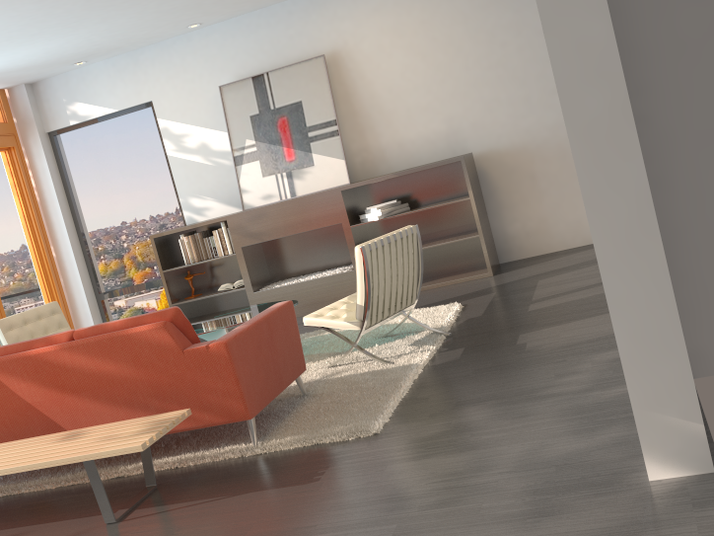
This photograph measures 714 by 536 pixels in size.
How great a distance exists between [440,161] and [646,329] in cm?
544

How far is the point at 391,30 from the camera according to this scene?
873 centimetres

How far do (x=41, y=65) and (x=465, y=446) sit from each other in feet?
23.0

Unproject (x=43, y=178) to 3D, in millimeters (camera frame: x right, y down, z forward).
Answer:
(-3560, -1022, 9950)

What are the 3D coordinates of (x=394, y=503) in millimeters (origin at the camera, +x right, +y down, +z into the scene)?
(150, 928, 3475)

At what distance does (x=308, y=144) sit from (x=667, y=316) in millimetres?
6283

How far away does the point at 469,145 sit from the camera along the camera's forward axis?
873cm

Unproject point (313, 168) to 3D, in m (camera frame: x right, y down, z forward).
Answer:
(-0.45, -1.01, 8.87)

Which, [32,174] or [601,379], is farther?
[32,174]

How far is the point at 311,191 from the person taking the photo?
29.1ft

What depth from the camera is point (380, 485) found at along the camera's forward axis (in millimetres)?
3714

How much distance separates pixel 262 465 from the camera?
4.39 m

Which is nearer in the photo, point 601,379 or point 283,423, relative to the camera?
point 601,379

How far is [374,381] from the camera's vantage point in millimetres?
5275

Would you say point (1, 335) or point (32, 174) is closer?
point (1, 335)

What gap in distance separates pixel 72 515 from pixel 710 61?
12.1ft

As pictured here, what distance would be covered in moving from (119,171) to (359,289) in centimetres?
521

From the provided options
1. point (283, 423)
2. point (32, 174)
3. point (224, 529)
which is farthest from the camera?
point (32, 174)

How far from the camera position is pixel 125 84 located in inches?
378

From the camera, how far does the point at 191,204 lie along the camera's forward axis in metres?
9.66

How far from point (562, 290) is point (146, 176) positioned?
5.17m

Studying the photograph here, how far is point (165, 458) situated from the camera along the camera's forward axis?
16.0 feet

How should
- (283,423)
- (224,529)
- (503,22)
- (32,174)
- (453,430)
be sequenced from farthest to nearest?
1. (32,174)
2. (503,22)
3. (283,423)
4. (453,430)
5. (224,529)
